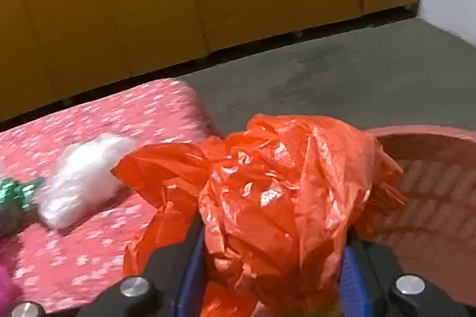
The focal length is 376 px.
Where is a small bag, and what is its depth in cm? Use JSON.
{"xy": [275, 209], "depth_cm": 10.0}
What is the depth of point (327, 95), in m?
1.364
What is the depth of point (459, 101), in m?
1.210
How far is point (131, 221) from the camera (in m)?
0.287
